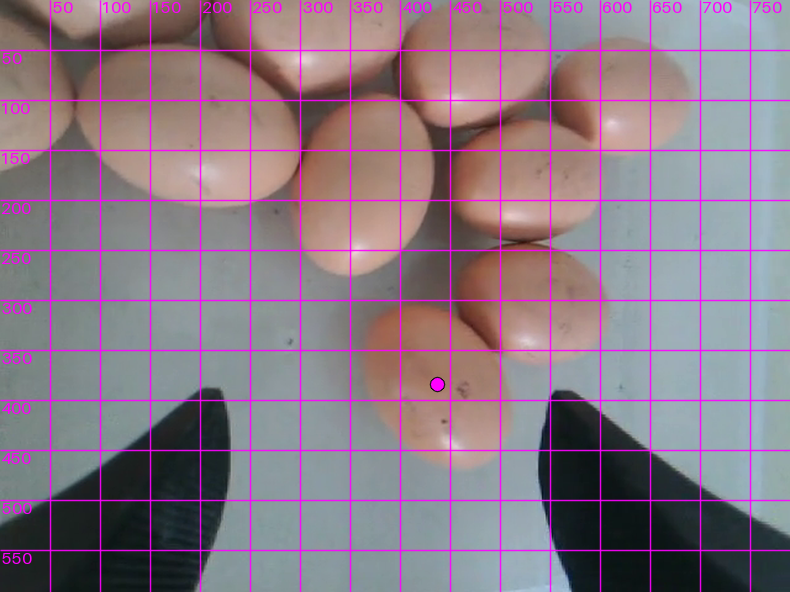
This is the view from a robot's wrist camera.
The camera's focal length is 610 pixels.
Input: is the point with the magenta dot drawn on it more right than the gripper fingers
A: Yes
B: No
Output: A
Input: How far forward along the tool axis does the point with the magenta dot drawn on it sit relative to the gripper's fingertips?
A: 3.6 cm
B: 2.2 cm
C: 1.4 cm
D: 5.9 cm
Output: D
